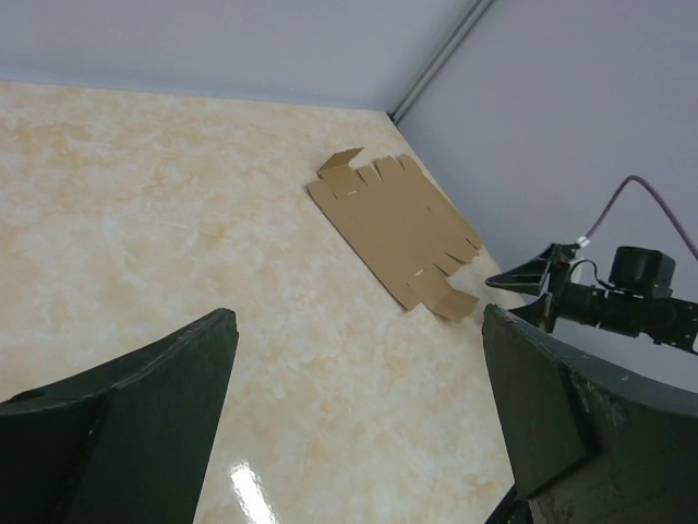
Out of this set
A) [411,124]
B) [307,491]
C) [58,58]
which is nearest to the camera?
[307,491]

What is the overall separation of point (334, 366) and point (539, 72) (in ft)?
2.197

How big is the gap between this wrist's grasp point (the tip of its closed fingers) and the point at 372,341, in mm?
423

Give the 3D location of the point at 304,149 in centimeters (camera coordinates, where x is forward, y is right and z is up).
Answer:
(72.3, -8.4, 19.3)

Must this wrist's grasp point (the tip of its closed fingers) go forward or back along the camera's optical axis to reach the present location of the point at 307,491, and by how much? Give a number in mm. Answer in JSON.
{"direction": "forward", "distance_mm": 261}

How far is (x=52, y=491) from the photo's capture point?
64 millimetres

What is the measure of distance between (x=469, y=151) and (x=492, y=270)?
0.271 meters

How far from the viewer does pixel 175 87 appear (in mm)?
630

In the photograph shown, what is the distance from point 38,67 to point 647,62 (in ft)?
2.870

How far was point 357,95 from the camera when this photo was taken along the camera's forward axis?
0.894 m

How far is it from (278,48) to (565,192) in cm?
57.7

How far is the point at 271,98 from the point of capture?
75.3 cm

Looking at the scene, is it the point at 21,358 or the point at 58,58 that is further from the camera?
the point at 58,58

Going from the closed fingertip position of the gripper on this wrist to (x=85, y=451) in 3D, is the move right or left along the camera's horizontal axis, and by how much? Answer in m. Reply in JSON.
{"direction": "left", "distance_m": 0.045}

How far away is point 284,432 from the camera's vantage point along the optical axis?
0.431 metres

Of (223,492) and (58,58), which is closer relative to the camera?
(223,492)

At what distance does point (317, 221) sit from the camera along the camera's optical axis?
63.9cm

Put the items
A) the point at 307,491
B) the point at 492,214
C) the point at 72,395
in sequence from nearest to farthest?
the point at 72,395, the point at 307,491, the point at 492,214

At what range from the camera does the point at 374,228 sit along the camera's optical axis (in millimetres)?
701

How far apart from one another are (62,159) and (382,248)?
1.433ft

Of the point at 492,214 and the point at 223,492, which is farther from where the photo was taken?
the point at 492,214

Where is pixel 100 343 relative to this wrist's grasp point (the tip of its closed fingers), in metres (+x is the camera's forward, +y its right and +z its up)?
(0.237, -0.233, -0.054)

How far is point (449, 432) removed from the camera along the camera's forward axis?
546 millimetres

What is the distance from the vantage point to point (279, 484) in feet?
1.316

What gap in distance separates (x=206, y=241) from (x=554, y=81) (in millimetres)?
682

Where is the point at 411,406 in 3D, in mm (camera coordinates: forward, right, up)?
(537, 72, -182)

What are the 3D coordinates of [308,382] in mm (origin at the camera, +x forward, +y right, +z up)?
(478, -52, -134)
